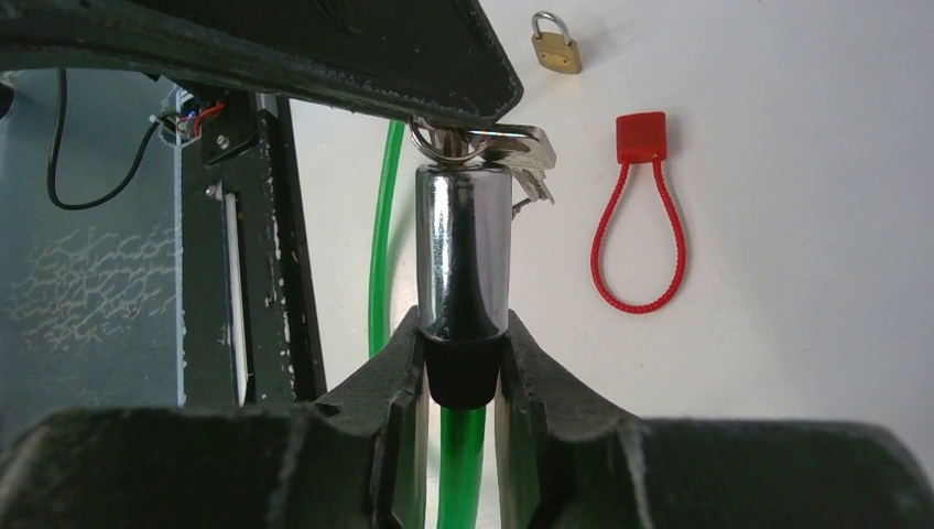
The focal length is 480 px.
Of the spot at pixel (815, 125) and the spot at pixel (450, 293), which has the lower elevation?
spot at pixel (815, 125)

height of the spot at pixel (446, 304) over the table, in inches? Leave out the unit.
9.1

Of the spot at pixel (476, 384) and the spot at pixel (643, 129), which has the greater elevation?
spot at pixel (476, 384)

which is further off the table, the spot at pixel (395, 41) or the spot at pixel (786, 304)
spot at pixel (395, 41)

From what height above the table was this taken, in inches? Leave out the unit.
12.9

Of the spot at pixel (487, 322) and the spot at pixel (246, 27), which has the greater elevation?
spot at pixel (246, 27)

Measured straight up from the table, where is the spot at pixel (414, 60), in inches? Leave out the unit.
10.4

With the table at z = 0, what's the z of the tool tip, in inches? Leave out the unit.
7.5

